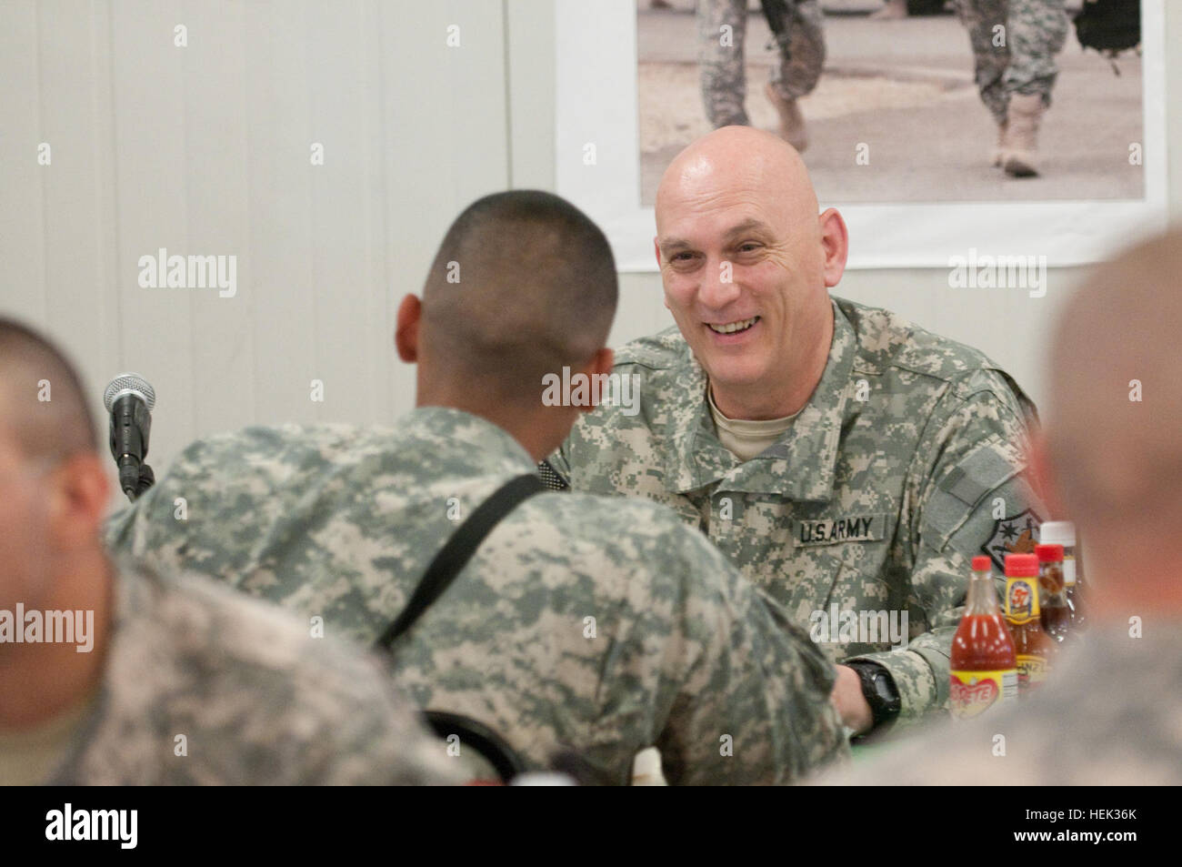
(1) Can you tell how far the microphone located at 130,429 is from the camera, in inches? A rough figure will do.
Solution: 74 inches.
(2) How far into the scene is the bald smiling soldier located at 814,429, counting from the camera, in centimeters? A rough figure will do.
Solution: 200 centimeters.
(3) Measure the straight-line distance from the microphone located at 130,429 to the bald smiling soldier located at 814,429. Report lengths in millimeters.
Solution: 652 millimeters.
